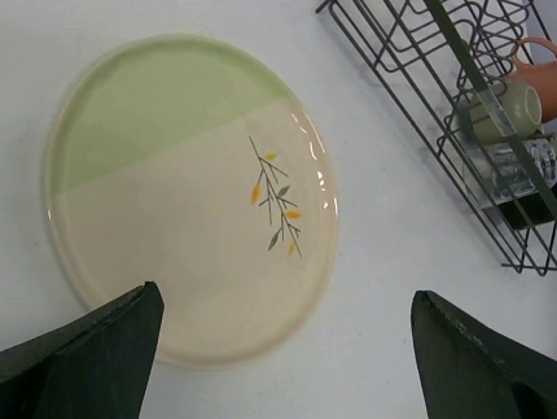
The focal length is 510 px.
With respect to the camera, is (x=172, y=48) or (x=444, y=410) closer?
(x=444, y=410)

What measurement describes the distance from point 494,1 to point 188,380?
0.608m

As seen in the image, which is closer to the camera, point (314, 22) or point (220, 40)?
point (220, 40)

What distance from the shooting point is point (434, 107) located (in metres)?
0.526

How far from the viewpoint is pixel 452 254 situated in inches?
20.15

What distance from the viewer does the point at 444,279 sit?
497mm

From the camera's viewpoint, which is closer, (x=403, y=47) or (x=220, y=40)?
(x=220, y=40)

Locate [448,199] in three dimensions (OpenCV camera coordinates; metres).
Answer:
(0.177, -0.011, 0.520)

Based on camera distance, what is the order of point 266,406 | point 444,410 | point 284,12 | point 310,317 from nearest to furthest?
point 444,410 → point 266,406 → point 310,317 → point 284,12

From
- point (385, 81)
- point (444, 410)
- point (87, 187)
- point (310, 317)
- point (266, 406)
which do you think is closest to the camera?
point (444, 410)

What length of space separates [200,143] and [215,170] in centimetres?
2.0

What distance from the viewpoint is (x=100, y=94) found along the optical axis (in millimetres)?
298

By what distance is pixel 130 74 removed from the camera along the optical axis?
311mm

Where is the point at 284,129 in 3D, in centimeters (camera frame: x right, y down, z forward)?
(0.5, -6.0, 38.5)

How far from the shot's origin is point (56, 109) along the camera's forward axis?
0.281 metres

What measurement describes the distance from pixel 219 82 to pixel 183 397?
20.6cm

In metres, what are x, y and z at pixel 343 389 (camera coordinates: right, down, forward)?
(0.051, 0.140, 0.386)

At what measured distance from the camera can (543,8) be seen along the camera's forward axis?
2.435 feet

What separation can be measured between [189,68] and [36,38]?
0.092m

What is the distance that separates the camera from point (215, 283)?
32.5 centimetres

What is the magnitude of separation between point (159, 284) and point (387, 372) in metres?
0.225

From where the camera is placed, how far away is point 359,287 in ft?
1.361

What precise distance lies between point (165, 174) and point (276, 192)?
0.087 metres
